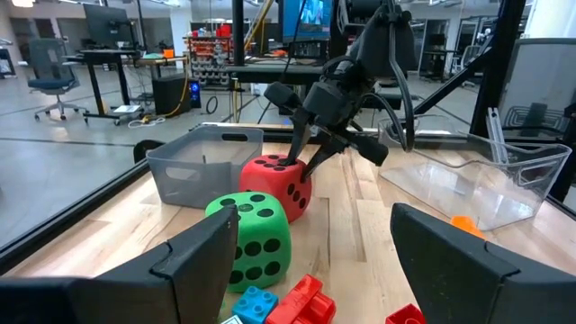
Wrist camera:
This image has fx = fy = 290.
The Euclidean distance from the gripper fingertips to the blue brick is 19.2 cm.
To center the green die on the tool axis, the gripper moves 3.6 cm left and 11.2 cm down.
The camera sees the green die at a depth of 28.4 cm.
